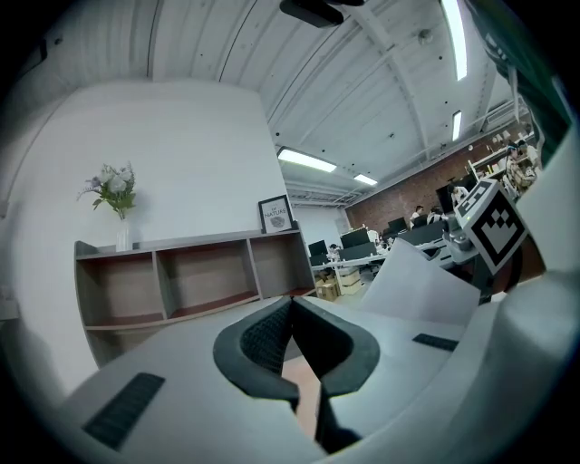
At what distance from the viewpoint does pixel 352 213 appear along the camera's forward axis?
5494mm

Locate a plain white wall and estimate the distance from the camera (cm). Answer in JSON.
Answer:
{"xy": [180, 153], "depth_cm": 52.9}

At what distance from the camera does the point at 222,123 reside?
0.72m

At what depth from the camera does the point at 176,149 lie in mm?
517

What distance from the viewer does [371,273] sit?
12.530 feet

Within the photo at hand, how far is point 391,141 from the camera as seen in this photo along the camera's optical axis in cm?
239.7

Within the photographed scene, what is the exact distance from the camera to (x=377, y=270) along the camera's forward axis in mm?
3817

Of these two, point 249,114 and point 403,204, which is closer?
point 249,114

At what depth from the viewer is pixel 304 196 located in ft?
14.06

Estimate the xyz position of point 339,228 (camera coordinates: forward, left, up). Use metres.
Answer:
(5.136, -1.881, 0.103)

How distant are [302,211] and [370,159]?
2.53 metres

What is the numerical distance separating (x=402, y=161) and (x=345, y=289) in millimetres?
4182

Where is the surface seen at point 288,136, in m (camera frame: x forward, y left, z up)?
(1.930, 0.035, 1.521)

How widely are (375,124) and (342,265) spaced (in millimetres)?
2892

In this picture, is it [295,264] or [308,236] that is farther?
[308,236]

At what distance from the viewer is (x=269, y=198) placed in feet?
2.50

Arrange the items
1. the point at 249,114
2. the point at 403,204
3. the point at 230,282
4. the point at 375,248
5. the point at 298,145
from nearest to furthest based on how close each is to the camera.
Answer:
the point at 230,282 → the point at 249,114 → the point at 298,145 → the point at 375,248 → the point at 403,204

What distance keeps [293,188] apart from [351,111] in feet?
6.91
